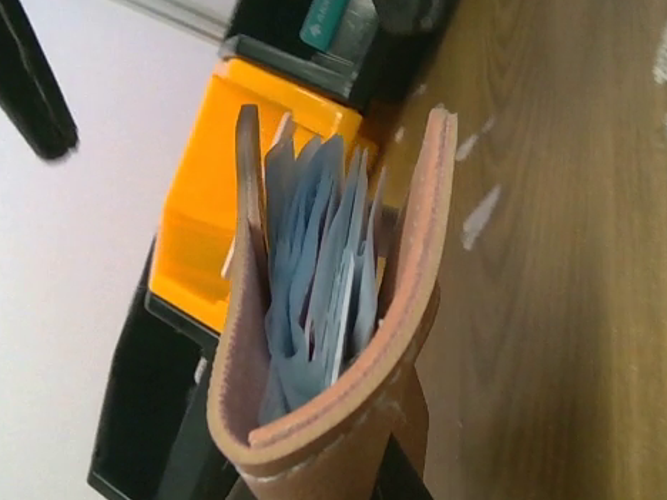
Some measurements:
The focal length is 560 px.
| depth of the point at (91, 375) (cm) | 58 |
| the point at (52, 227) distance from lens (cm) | 60 |
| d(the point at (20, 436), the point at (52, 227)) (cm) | 22 |
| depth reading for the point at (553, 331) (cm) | 14 |
